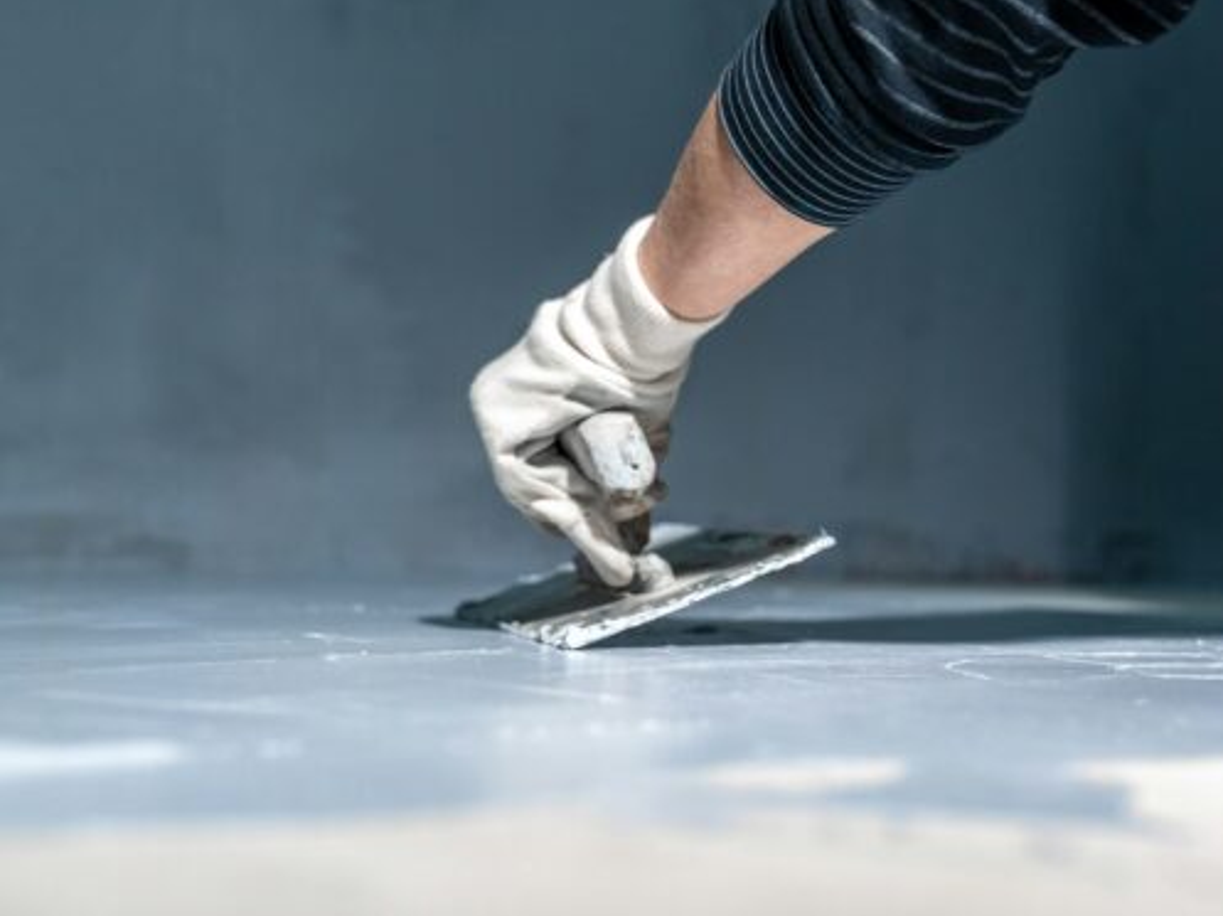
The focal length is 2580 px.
| the white work glove aperture needed (feet) | 0.3 |
| 3D dist the white work glove at pixel <579, 385> to the trowel at pixel <658, 555> (feet) | 0.4 |
| the trowel z-depth (feet) | 4.3 |
